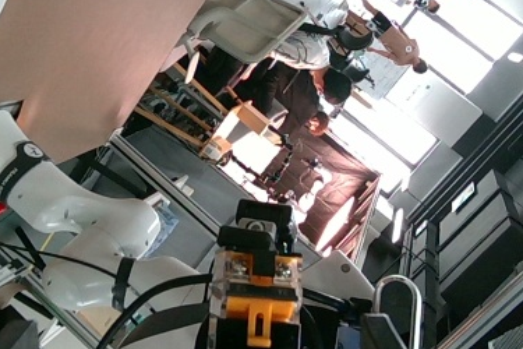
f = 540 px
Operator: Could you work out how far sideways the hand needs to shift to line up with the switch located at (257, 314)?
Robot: Right 0.7 inches
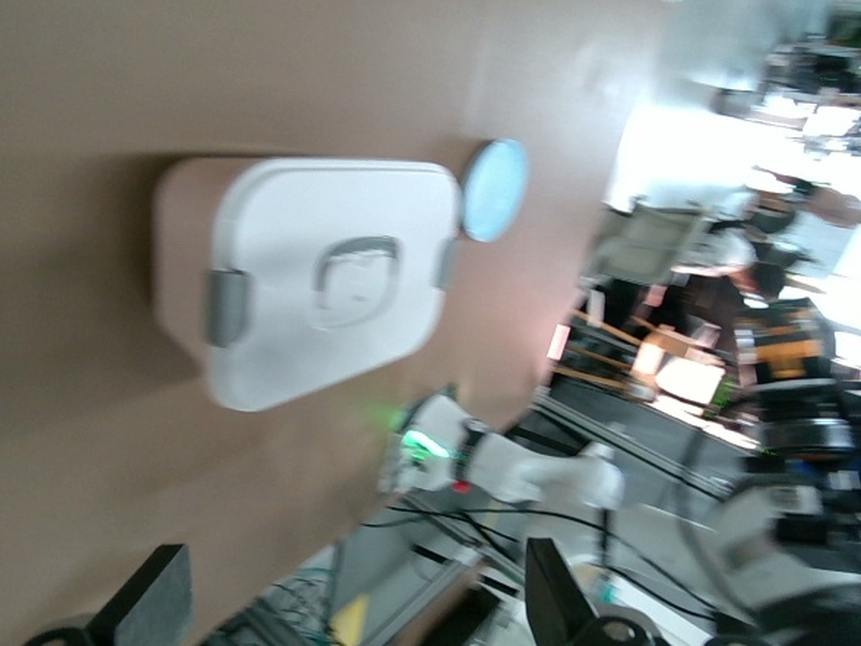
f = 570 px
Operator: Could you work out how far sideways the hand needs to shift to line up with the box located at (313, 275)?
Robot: Left 2.7 inches
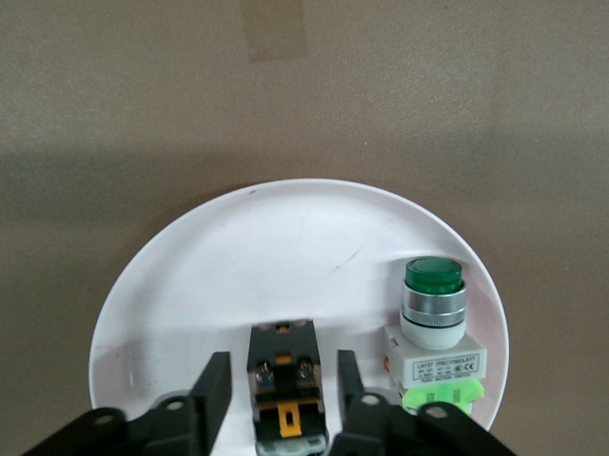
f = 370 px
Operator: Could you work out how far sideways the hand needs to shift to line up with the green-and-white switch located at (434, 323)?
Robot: Right 2.5 inches
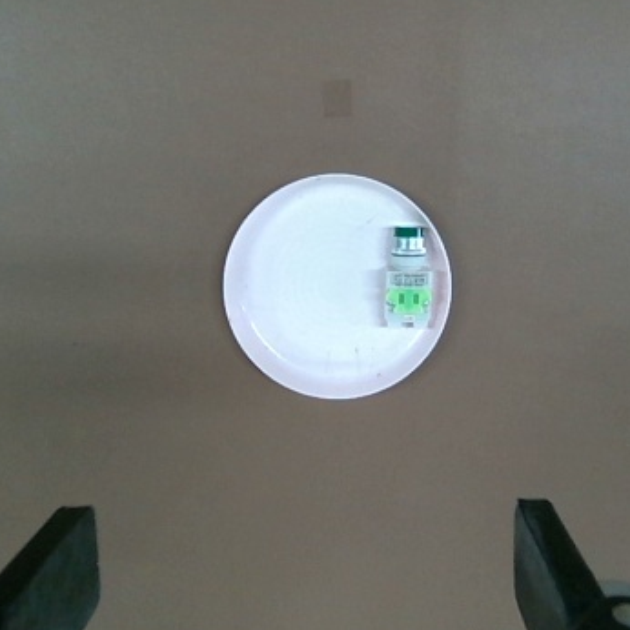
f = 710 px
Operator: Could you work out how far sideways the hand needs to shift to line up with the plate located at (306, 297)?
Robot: Left 1.2 inches
